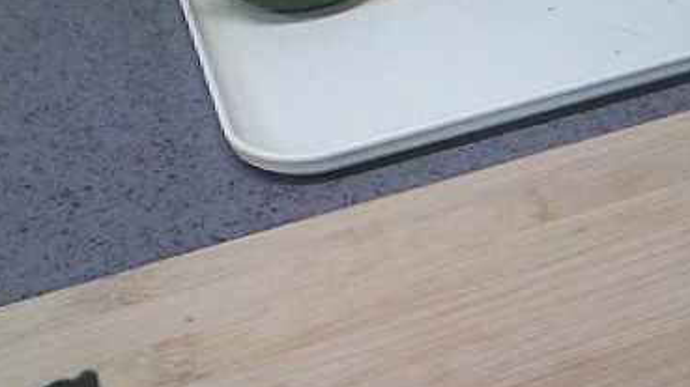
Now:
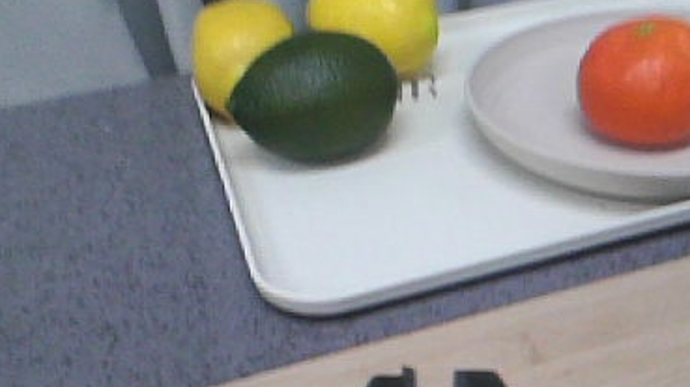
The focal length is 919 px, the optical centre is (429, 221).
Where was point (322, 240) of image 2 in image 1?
[305, 95]
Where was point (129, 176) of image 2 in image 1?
[91, 32]
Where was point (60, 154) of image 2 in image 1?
[14, 10]
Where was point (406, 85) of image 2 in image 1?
out of view
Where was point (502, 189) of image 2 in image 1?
[505, 37]
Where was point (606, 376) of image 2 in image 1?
[626, 232]
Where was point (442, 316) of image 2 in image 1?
[440, 174]
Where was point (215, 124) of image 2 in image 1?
out of view
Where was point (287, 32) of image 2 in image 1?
out of view
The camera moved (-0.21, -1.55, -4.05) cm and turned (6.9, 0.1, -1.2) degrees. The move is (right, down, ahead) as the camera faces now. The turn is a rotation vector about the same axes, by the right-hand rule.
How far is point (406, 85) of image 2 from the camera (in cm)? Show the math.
In image 1: out of view, so can't triangulate
Depth by eye: about 55.8 cm
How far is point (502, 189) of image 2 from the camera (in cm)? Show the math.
In image 1: (505, 37)
Lens distortion: small
With the camera's turn undone = (505, 37) rotated by (-6.9, -0.1, 1.2) degrees = (505, 152)
Disparity in y = 152 - 189 = -37 px
Pixels from centre = 152 - 221 = -69 px
Depth = (focal length * move down - pixels from centre * move ahead) / disparity = (919 * (-1.55) - (-69) * (-4.05)) / (-37) = (-1424.45 - 279.45) / (-37) = -1703.9 / (-37) = 46.1 cm
